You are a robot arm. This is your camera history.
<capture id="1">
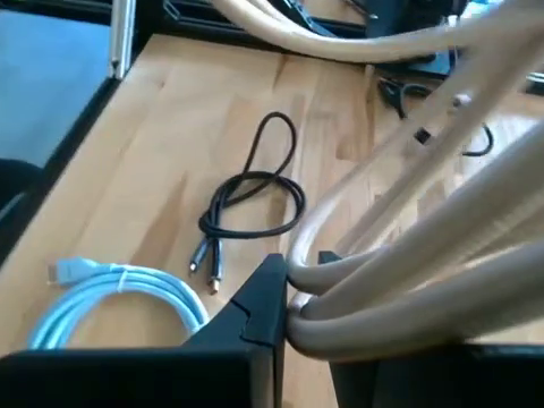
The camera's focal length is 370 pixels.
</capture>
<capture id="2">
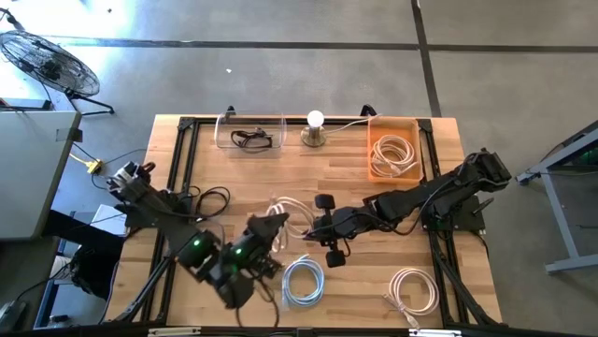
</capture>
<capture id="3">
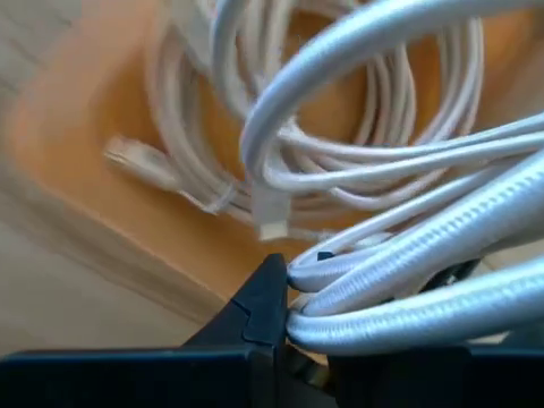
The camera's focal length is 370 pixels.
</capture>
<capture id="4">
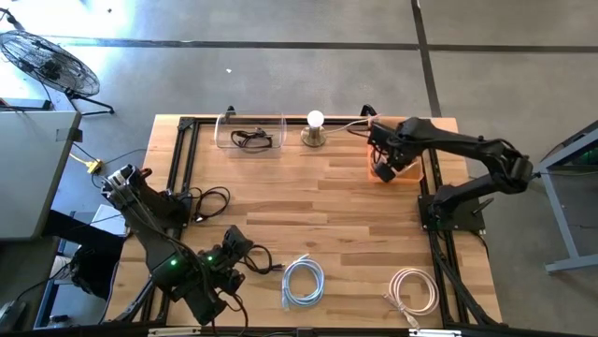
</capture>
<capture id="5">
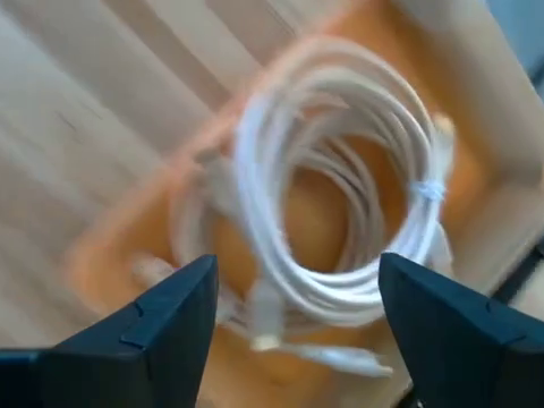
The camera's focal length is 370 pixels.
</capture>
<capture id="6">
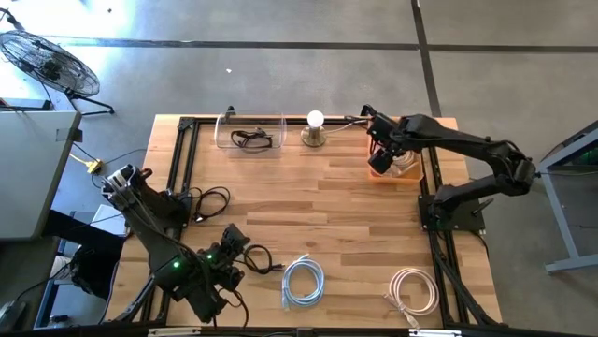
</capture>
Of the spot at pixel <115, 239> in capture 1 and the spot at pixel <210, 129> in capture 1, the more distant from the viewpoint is the spot at pixel <210, 129> in capture 1.
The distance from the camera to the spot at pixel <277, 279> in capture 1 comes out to 3.3 in.
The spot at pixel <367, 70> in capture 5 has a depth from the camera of 8.3 in.
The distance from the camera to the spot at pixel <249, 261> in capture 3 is 9.4 in.
